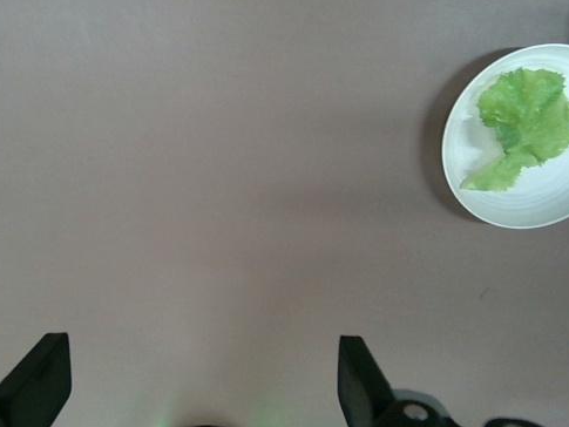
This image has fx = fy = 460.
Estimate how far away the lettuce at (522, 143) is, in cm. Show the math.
Physical size ≈ 13.9 cm
Opposite edges: (514, 183), (537, 70)
Apparent size = √((537 − 514)² + (183 − 70)²) = 115 px
Depth = focal length × physical size / apparent size = 460 × 13.9 / 115 = 55.6 cm
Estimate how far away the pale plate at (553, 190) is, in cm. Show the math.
Physical size ≈ 22.3 cm
Opposite edges: (523, 49), (523, 228)
Apparent size = 228 − 49 = 179 px
Depth = focal length × physical size / apparent size = 460 × 22.3 / 179 = 57.3 cm
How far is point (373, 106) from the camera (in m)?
0.568
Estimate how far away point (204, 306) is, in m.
0.651
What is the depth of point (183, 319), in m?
0.657
